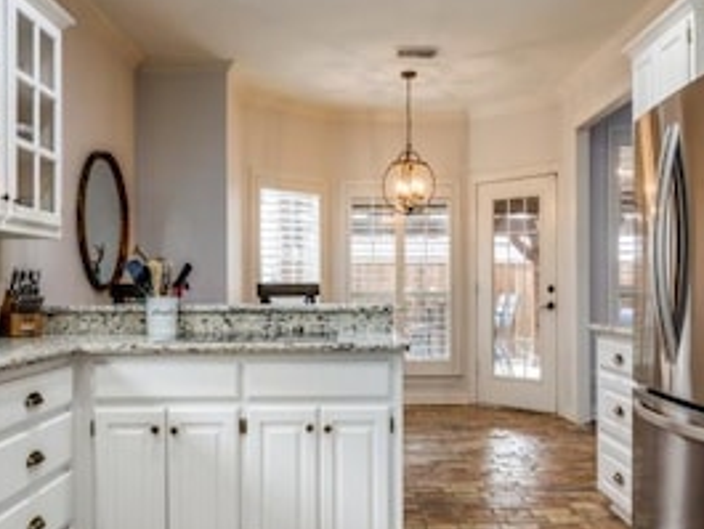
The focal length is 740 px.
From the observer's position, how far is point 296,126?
6.76 meters

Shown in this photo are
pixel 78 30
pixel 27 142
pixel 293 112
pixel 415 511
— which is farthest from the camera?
pixel 293 112

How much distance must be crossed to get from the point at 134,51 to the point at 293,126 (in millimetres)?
1797

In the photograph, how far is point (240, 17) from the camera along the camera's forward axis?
4.64 m

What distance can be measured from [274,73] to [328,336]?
3.38m

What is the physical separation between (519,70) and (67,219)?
137 inches

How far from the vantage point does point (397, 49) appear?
5230 millimetres

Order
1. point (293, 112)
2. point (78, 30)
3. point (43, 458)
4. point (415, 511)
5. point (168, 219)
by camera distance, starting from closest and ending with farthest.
point (43, 458), point (415, 511), point (78, 30), point (168, 219), point (293, 112)

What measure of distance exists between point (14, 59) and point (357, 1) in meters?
2.12

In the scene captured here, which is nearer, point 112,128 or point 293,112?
point 112,128

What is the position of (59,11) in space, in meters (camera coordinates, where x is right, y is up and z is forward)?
(-1.26, 1.09, 3.27)

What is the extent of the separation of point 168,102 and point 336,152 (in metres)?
1.90

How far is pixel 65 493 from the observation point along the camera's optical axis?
2.63 m

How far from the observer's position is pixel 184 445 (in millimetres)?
2732

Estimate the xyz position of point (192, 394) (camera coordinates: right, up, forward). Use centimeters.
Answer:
(-59, -48, 274)

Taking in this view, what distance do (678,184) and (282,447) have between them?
1690mm

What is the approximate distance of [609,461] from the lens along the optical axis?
363cm

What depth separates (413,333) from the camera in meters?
7.04

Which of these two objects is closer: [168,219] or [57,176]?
[57,176]

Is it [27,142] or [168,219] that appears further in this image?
[168,219]

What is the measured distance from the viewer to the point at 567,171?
6.17 meters

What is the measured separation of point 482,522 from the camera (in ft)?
11.4

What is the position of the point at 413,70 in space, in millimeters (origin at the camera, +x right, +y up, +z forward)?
(470, 1471, 5687)
